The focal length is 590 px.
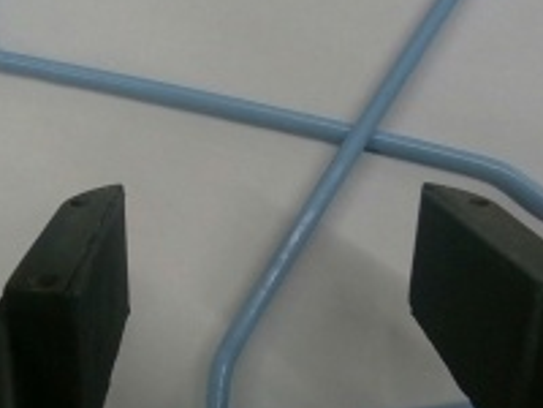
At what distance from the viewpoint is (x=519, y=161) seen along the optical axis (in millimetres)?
138

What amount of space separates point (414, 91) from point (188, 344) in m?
0.08

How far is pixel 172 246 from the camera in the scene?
0.429ft

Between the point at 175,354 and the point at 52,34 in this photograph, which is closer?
the point at 175,354

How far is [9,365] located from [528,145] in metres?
0.12

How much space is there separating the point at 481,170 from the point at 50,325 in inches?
4.04

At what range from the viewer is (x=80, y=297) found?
66 millimetres

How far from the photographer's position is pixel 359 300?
0.420 ft

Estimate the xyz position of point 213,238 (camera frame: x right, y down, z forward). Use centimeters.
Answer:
(-1.3, 0.8, 13.1)

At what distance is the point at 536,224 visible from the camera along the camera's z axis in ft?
0.44

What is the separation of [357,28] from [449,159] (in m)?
0.04

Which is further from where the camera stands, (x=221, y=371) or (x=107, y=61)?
(x=107, y=61)

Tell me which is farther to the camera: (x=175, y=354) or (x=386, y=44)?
(x=386, y=44)

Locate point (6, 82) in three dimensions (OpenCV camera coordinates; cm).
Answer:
(-6.6, -3.0, 14.2)

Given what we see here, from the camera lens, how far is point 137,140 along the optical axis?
138mm

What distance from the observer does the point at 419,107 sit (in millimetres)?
142

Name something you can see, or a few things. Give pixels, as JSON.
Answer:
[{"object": "blue hanger", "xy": [294, 251]}]

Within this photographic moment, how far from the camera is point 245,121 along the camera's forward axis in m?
0.14
